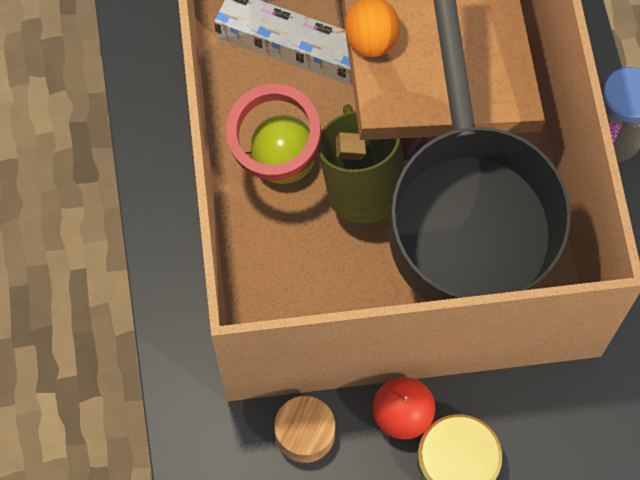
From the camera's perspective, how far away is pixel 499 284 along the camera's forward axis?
1.404m

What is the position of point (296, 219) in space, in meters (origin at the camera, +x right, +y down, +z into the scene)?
(-0.026, -0.023, 1.544)

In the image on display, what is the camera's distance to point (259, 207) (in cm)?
155.0

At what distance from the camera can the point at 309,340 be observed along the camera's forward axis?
4.309ft

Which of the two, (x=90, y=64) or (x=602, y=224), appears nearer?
(x=602, y=224)

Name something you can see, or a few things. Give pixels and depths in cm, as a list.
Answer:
- block (350,146): 146.8 cm
- box (285,37): 158.9 cm

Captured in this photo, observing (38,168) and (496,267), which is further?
(38,168)

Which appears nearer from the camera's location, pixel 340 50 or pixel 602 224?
pixel 602 224

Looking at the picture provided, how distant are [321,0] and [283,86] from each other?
252mm

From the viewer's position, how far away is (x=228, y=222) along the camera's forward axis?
1.543 metres

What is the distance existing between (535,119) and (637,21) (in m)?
1.087

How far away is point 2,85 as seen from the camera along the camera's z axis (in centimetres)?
239.2

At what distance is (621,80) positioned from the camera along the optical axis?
148.5cm

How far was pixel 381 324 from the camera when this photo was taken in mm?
1296

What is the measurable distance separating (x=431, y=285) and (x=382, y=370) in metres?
0.156

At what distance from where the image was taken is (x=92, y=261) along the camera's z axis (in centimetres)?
226.9

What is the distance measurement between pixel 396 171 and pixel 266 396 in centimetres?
27.3

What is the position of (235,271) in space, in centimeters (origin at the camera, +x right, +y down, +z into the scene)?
(-9.2, 3.4, 152.1)
